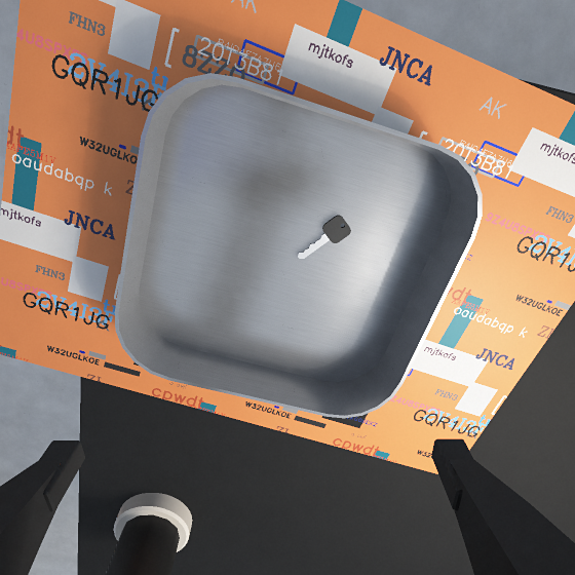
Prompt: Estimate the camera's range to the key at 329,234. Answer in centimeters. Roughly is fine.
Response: 35 centimeters.

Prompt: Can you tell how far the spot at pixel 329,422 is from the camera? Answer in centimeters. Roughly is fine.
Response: 44 centimeters.

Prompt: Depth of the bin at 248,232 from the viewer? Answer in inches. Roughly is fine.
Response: 14 inches.

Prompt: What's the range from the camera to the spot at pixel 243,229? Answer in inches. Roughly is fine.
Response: 14 inches.

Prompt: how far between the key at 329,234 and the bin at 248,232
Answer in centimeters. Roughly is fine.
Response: 7 centimeters.

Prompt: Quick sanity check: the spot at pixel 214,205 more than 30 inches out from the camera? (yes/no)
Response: No.

